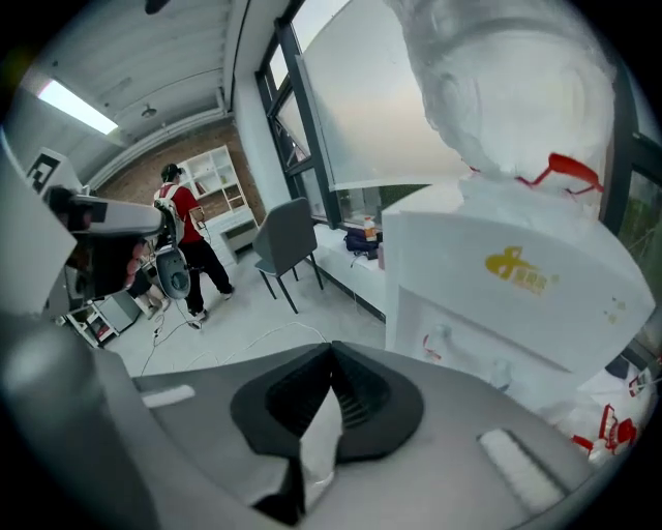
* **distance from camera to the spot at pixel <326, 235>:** 144.1 cm
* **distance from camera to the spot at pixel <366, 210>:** 121.2 cm
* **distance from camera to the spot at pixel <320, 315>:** 116.7 cm
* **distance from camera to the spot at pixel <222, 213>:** 247.0 cm
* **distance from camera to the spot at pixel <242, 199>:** 255.7 cm
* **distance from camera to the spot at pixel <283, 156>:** 181.1 cm
